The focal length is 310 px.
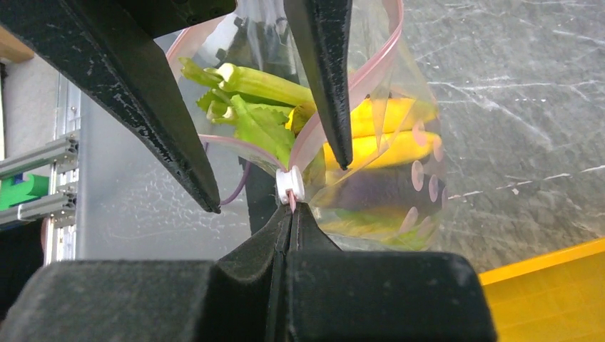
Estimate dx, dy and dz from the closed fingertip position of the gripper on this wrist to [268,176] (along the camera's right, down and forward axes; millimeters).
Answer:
(-58, -8, 348)

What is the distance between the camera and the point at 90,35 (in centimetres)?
7.6

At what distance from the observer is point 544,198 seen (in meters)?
0.380

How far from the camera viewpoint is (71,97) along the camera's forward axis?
2.309ft

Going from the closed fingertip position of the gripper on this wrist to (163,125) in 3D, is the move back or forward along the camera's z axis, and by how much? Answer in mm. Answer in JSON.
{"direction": "back", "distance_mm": 54}

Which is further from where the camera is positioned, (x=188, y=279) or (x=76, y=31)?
(x=76, y=31)

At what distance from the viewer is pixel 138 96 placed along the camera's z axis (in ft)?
0.288

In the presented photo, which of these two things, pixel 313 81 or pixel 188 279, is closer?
pixel 188 279

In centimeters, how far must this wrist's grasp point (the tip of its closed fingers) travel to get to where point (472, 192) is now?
34.1

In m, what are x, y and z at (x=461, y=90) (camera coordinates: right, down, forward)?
(0.218, -0.113, 0.439)

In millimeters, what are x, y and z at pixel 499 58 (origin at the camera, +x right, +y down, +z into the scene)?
(270, -157, 432)

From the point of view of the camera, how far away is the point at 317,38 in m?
0.092

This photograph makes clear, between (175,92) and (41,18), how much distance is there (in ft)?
0.156

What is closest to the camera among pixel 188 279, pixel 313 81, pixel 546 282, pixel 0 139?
pixel 188 279

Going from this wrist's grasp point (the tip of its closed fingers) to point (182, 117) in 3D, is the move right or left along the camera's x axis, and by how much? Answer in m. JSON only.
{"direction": "left", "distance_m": 0.041}

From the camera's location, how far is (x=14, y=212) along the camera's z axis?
25.48 inches

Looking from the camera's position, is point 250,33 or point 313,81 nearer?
point 313,81

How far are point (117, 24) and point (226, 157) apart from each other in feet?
1.469

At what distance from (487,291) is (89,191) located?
71.9 cm

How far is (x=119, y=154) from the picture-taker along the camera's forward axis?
2.026 ft

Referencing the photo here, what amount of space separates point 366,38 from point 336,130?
0.443 metres

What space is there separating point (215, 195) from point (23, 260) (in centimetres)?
98.8

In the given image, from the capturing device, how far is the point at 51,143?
650mm

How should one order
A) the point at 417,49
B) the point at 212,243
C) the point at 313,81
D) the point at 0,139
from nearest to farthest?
the point at 313,81
the point at 417,49
the point at 212,243
the point at 0,139

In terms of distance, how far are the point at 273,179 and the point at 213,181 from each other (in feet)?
1.216

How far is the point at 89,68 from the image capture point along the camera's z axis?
0.262 ft

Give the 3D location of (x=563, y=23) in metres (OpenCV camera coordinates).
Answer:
(0.347, -0.198, 0.416)
